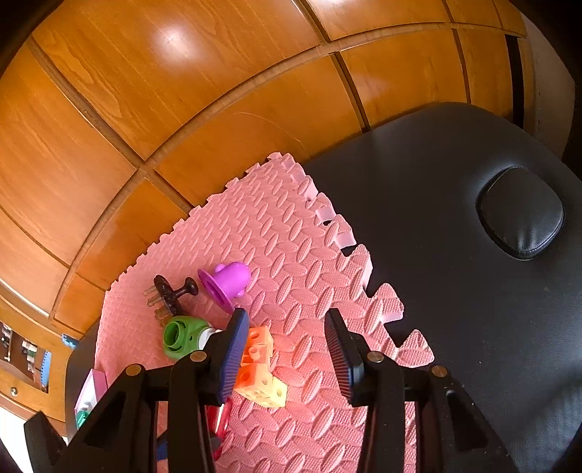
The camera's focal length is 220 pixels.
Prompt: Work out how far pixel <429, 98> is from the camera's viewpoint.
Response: 337 millimetres

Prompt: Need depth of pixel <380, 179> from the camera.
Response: 248 millimetres

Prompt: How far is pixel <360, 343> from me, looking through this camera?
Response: 88 millimetres

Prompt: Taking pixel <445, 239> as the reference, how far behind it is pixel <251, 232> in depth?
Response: 107 millimetres

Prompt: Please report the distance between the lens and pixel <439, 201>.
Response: 201 millimetres

